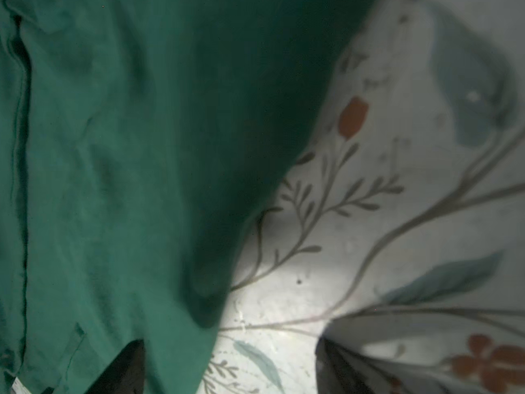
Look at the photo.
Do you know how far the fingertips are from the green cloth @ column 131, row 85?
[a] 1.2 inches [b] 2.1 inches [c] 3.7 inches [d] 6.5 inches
c

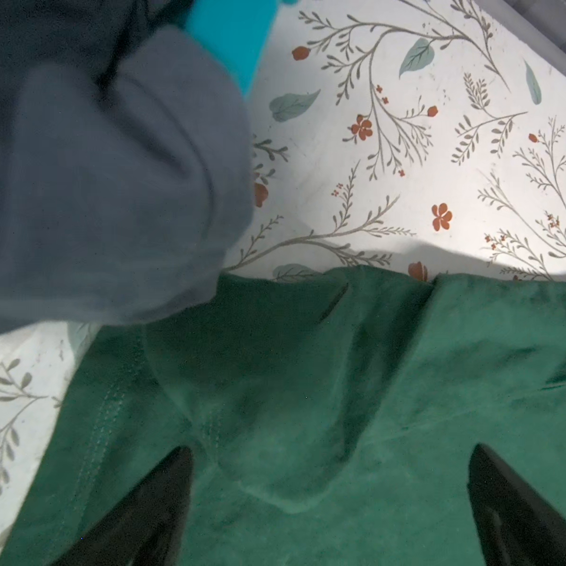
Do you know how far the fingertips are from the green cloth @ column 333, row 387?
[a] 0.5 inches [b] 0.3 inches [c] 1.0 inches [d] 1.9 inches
d

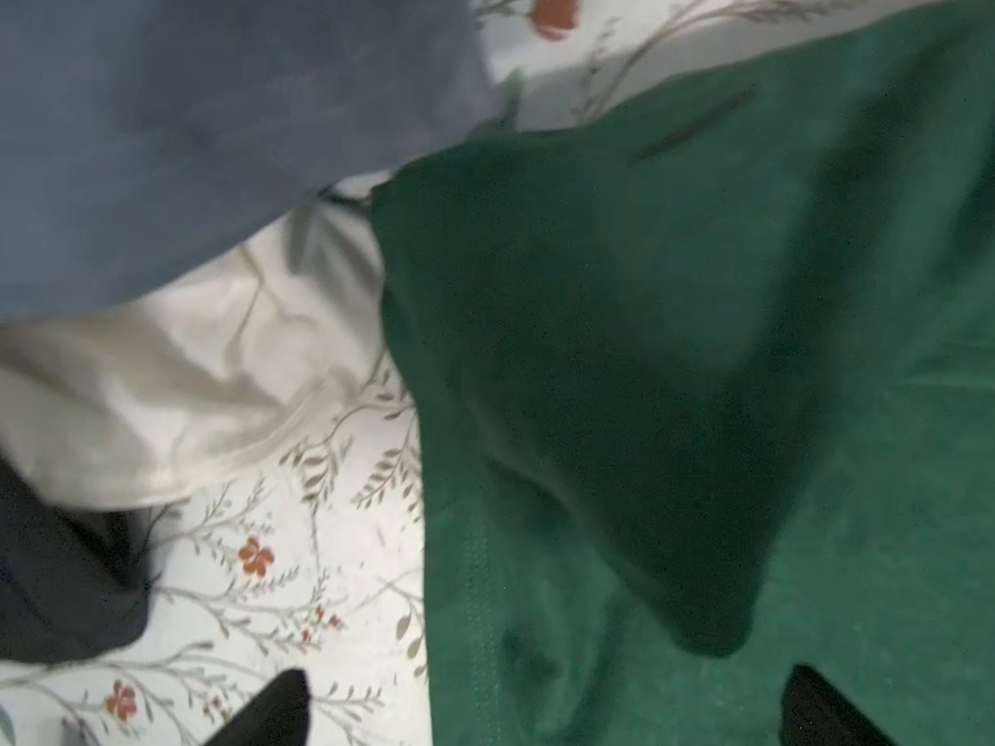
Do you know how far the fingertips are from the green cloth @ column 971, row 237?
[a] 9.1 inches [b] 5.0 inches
b

